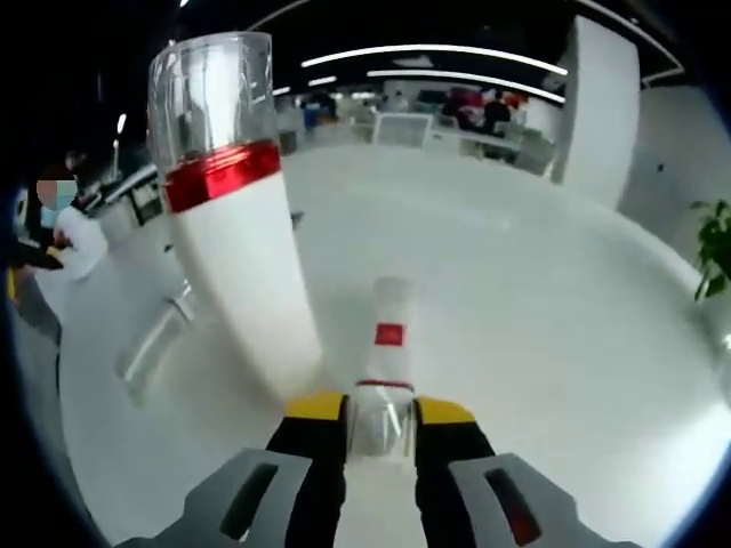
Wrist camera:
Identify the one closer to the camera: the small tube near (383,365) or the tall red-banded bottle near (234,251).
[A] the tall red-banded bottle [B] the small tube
A
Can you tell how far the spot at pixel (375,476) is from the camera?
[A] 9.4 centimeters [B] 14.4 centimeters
A
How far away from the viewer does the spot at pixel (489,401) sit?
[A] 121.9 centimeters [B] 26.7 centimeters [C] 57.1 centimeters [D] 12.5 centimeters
D
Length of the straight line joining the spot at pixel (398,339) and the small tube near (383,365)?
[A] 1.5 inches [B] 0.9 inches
B
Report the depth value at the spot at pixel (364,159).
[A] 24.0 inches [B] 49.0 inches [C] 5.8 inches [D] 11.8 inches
A
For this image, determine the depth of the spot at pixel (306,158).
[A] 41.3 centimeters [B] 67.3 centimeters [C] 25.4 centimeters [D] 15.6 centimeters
B
